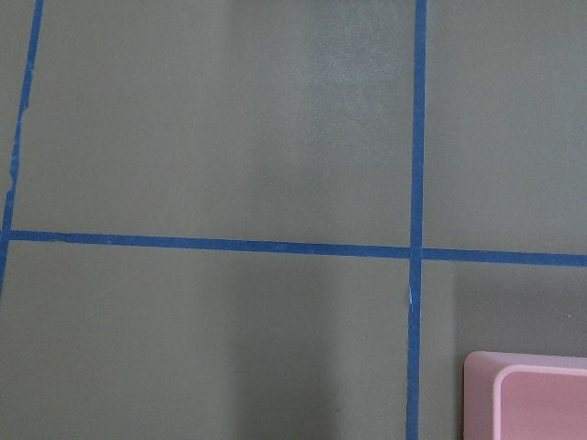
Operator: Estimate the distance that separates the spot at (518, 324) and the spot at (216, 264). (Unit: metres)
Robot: 0.272
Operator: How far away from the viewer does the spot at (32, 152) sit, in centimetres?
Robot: 43.6
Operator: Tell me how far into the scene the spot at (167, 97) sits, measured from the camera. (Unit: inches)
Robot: 16.8
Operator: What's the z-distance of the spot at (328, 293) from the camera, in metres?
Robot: 0.384
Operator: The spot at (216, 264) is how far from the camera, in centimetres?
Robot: 39.9
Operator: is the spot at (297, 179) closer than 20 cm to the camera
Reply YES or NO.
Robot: NO
